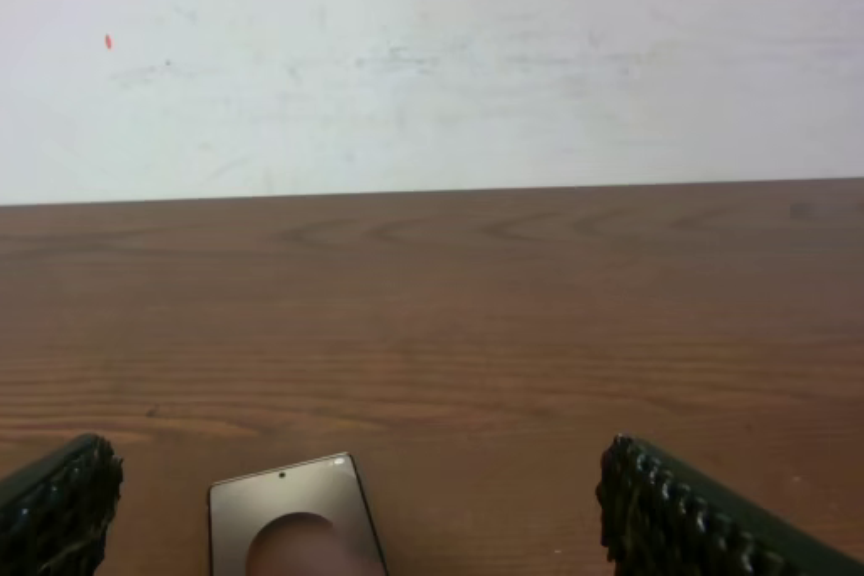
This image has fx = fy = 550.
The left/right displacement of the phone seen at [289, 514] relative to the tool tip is 0.036 m left.
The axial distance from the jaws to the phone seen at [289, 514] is 0.116 m.
